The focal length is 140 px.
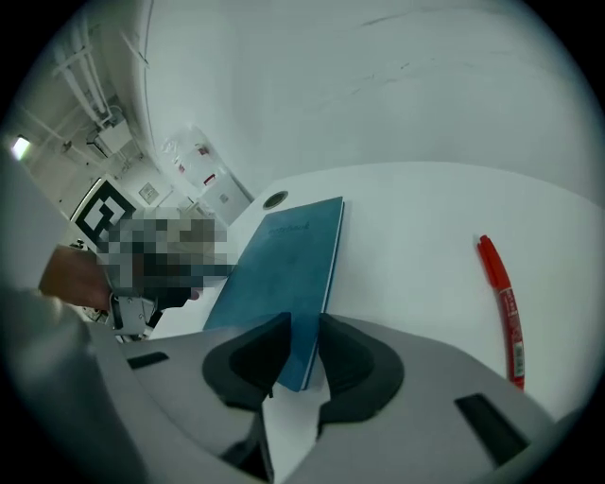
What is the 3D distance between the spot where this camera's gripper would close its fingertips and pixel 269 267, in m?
0.066

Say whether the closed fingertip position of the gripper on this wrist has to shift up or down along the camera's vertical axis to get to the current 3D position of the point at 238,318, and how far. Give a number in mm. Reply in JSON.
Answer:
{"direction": "down", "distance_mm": 28}

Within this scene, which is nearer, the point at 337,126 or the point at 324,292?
the point at 324,292

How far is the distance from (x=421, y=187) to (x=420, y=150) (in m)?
0.276

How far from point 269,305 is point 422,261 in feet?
0.486

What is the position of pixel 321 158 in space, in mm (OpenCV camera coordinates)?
(70, -329, 506)

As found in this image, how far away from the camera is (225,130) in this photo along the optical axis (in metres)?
0.649

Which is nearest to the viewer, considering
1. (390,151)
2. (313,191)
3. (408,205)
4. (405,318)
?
(405,318)

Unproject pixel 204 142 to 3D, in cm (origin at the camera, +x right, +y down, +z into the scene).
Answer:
(-76.1, -77.3, 83.1)

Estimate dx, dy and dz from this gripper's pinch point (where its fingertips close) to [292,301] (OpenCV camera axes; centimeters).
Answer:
(-0.4, 0.3, 2.4)

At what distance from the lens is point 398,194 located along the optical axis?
168mm

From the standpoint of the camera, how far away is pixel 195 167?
0.853 metres

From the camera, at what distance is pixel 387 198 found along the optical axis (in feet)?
0.561

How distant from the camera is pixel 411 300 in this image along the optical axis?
0.297ft

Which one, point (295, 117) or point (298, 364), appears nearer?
point (298, 364)

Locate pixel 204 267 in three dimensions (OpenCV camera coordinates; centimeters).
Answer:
(-12.2, 3.0, 15.4)

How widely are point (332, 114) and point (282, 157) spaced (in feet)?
1.058

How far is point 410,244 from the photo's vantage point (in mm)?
119

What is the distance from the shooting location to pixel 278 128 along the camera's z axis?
493mm

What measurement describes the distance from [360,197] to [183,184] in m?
3.718

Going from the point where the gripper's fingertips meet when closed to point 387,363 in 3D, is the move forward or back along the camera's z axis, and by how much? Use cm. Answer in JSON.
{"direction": "back", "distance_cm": 6.4}

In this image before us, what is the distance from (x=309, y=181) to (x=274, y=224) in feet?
0.506

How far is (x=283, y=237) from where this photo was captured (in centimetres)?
18.6

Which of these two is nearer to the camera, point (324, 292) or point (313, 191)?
point (324, 292)

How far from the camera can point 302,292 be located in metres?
0.132

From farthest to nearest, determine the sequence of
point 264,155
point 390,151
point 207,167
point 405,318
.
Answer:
1. point 207,167
2. point 264,155
3. point 390,151
4. point 405,318
